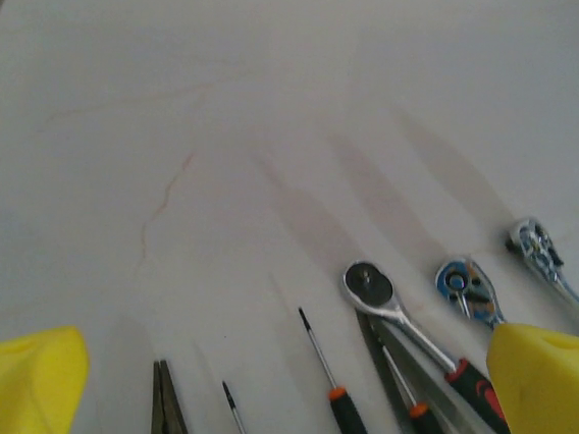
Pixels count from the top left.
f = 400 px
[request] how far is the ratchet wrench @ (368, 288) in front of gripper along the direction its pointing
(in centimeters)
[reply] 12.6
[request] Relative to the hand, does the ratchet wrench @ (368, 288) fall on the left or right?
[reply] right
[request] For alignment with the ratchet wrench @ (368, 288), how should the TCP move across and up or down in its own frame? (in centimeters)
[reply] 5.1 right / 8.3 down
